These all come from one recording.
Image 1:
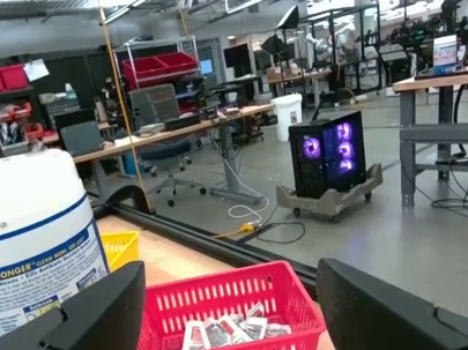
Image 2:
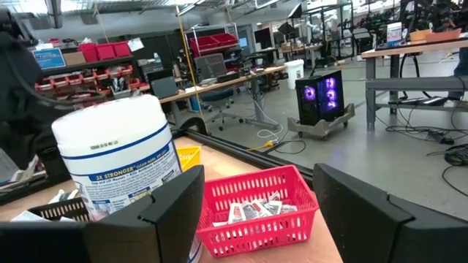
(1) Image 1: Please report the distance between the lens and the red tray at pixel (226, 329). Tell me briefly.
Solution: Somewhere near 0.366 m.
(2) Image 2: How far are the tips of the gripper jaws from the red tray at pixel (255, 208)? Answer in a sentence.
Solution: Distance is 0.243 m.
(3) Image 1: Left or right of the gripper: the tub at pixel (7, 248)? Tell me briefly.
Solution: My answer: left.
